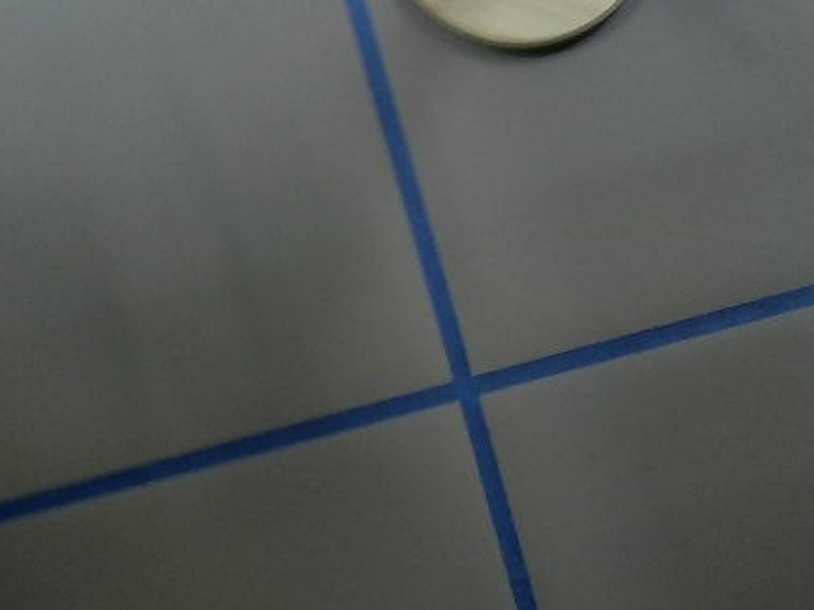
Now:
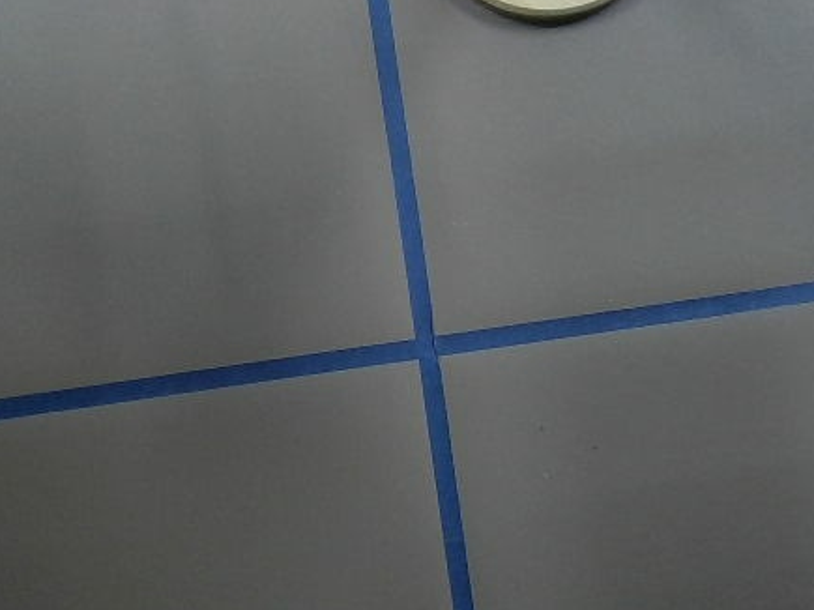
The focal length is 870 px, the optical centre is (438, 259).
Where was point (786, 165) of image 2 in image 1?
[803, 159]
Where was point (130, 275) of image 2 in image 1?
[164, 356]
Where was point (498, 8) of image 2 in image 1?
[490, 44]
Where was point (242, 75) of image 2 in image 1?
[247, 144]
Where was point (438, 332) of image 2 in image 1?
[475, 372]
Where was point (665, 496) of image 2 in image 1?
[724, 508]
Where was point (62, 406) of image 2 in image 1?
[115, 492]
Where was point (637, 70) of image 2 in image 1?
[638, 84]
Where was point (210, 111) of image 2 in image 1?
[221, 184]
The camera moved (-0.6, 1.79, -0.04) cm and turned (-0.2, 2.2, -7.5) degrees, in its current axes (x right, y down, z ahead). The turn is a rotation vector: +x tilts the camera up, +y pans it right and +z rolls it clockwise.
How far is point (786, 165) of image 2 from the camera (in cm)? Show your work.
Match in image 1: (803, 159)
Lens distortion: small
Without the rotation = (803, 159) rotated by (0.2, -2.2, 7.5) degrees = (774, 203)
Parallax in y = 203 - 165 = 38 px
Pixels from centre = 203 - 259 = -56 px
Depth = (focal length · move down - pixels from centre · move ahead) / parallax = (870 · 1.79 - (-56) · (-0.04)) / 38 = (1557.3 - 2.24) / 38 = 1555.06 / 38 = 40.9 cm
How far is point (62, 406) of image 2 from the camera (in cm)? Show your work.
Match in image 1: (115, 492)
Lens distortion: small
Without the rotation = (115, 492) rotated by (0.2, -2.2, 7.5) degrees = (49, 445)
Parallax in y = 445 - 406 = 39 px
Pixels from centre = 445 - 259 = 186 px
Depth = (focal length · move down - pixels from centre · move ahead) / parallax = (870 · 1.79 - 186 · (-0.04)) / 39 = (1557.3 - (-7.44)) / 39 = 1564.74 / 39 = 40.1 cm
